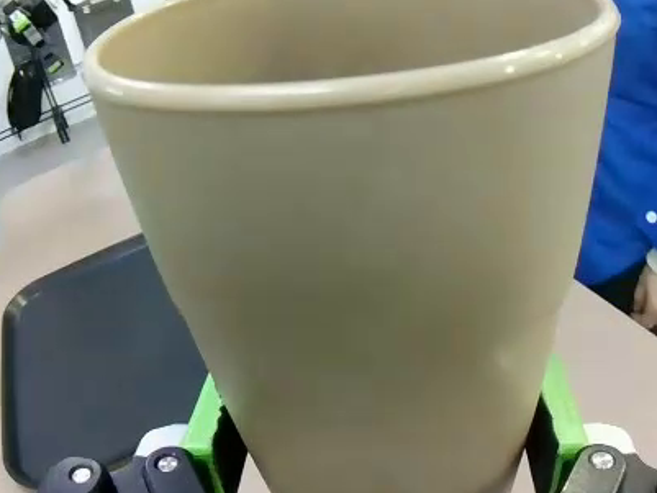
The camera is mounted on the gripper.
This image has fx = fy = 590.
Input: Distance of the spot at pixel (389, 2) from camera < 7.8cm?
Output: nope
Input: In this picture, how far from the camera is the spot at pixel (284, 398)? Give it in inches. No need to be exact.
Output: It's 3in away.
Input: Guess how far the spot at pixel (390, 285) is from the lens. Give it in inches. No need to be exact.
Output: Close to 3in.
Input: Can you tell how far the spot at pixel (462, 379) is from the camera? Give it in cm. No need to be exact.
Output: Approximately 8cm.
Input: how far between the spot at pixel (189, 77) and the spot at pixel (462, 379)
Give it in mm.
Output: 71mm
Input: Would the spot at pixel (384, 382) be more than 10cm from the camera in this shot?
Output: nope
